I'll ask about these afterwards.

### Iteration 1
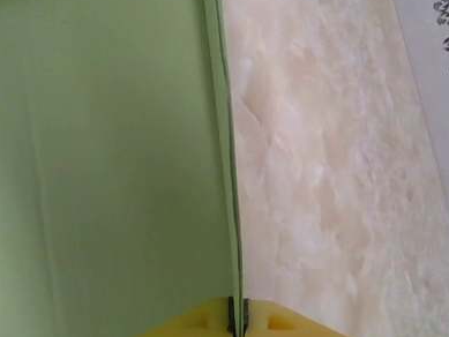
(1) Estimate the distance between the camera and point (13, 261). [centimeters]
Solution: The scene depth at point (13, 261) is 15 centimetres.
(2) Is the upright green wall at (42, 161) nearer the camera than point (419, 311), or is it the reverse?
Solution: Of the upright green wall at (42, 161) and point (419, 311), the one in front from the camera's view is the upright green wall at (42, 161).

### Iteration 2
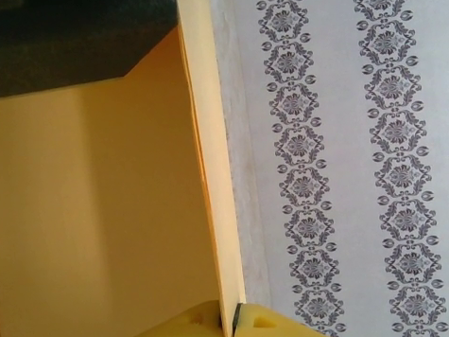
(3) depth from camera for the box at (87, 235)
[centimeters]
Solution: The range from the camera to the box at (87, 235) is 13 centimetres.
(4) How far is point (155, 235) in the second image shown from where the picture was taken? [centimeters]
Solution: Point (155, 235) in the second image shown is at a depth of 13 centimetres.
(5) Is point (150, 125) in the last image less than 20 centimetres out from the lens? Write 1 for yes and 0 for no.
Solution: 1
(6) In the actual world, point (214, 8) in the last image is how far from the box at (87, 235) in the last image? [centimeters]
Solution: distance from point (214, 8) in the last image to the box at (87, 235) in the last image is roughly 40 centimetres
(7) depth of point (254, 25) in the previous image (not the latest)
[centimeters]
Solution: Point (254, 25) in the previous image (not the latest) is at a depth of 26 centimetres.
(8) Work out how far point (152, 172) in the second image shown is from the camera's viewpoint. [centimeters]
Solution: From where the picture was taken, point (152, 172) in the second image shown is about 13 centimetres away.
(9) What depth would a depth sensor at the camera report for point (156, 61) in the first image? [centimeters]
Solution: The z-distance from the camera to point (156, 61) in the first image is 18 centimetres.
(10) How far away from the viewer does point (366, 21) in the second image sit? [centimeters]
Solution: The camera is separated from point (366, 21) in the second image by 50 centimetres.
